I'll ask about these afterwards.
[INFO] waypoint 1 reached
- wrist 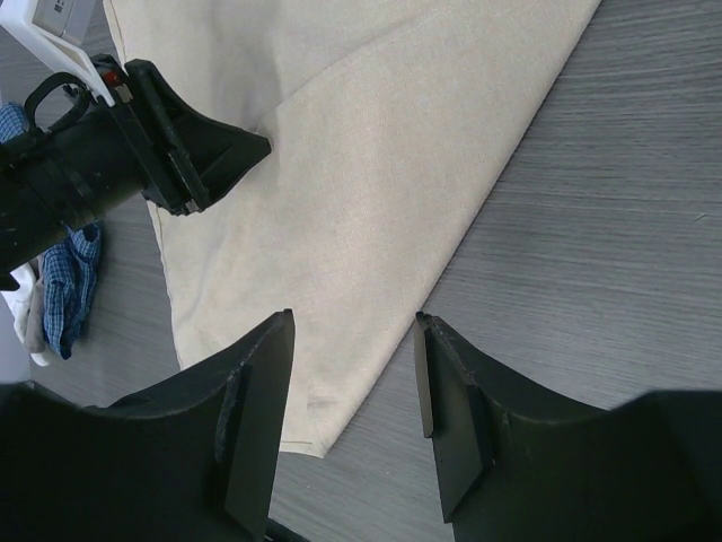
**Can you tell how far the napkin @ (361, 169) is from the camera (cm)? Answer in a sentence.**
The depth is 32.7 cm.

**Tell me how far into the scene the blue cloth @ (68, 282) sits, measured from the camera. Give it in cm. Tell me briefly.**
Around 49.8 cm.

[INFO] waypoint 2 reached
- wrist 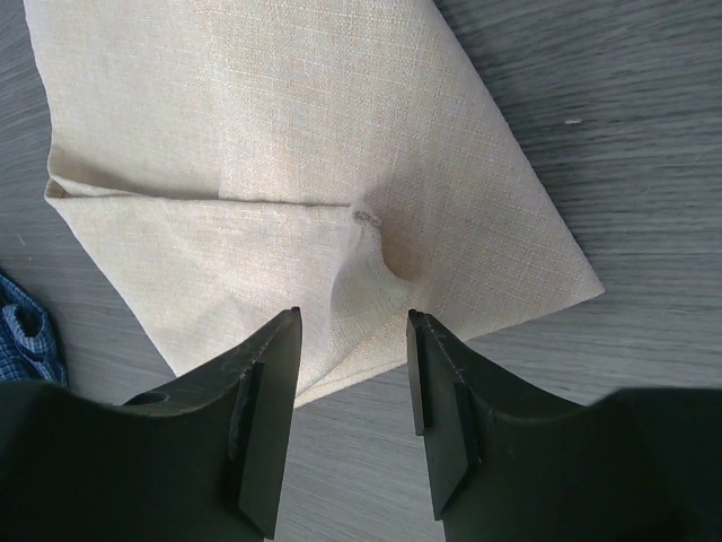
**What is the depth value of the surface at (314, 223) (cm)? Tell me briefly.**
About 18.3 cm from the camera.

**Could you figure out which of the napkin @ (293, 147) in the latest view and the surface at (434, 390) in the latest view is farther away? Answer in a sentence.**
The napkin @ (293, 147) in the latest view is farther.

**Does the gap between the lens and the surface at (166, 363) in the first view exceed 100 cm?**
no

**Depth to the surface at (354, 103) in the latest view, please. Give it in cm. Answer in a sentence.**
The surface at (354, 103) in the latest view sits about 15.6 cm away.

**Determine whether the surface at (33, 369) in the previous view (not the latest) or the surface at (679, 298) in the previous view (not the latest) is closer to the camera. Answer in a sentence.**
The surface at (679, 298) in the previous view (not the latest) is closest.

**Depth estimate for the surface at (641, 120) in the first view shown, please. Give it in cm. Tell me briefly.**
Depth: 23.3 cm.

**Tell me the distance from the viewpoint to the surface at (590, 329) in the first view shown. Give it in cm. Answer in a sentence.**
It's 26.2 cm away.

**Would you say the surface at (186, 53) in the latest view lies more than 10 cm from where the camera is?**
yes

